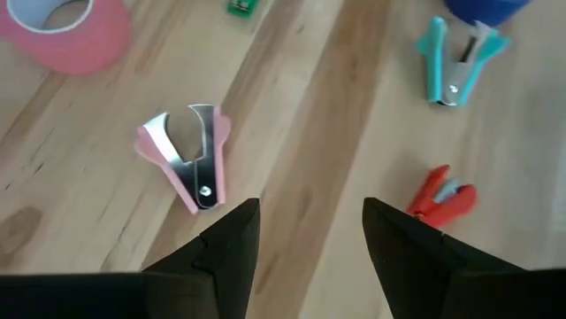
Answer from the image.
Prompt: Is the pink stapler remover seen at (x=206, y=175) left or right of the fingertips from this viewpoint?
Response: Left

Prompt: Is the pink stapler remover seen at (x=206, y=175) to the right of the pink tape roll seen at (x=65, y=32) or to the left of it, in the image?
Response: Right

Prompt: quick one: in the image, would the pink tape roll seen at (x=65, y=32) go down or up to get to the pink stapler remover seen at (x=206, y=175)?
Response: Down

